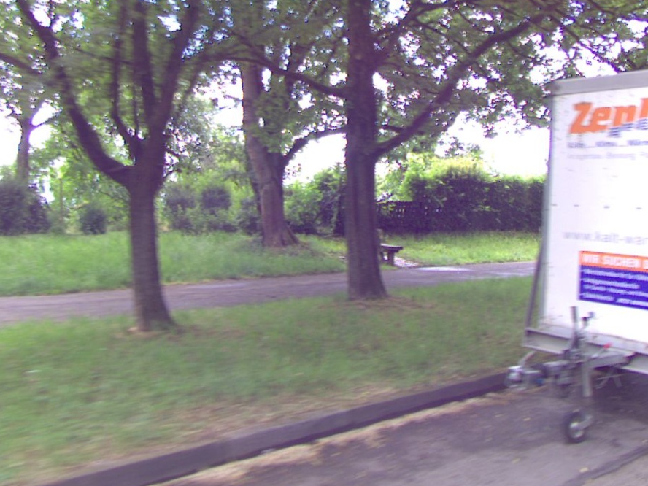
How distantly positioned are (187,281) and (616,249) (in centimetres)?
977

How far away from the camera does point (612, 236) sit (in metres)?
5.42

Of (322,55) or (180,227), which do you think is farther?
(180,227)

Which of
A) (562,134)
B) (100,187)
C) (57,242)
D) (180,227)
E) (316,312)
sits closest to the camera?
(562,134)

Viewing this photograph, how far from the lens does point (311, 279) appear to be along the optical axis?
1411cm

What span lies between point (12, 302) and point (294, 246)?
8.42 metres

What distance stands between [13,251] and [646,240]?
13348 mm

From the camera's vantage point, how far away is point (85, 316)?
827 cm

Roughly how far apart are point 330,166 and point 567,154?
4065 mm

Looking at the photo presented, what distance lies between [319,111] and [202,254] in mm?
5209

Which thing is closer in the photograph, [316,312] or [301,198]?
[316,312]

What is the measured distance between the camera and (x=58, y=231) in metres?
18.9

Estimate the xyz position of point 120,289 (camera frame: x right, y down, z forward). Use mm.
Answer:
(-3535, 778, 12459)

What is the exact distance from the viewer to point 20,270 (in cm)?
1338

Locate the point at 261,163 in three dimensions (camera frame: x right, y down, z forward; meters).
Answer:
(-1.52, -1.85, 17.26)

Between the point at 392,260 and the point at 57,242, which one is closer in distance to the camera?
the point at 57,242

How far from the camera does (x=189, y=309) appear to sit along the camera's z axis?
29.3 ft

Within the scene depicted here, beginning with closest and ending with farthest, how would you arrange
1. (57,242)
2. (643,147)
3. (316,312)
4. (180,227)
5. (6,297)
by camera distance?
(643,147)
(316,312)
(6,297)
(57,242)
(180,227)

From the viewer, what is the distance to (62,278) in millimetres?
12801

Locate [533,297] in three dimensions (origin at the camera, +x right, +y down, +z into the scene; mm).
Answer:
(1667, 413, 5940)

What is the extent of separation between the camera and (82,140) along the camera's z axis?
684cm

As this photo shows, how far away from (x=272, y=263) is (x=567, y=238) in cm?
1059

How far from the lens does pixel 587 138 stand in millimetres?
5576
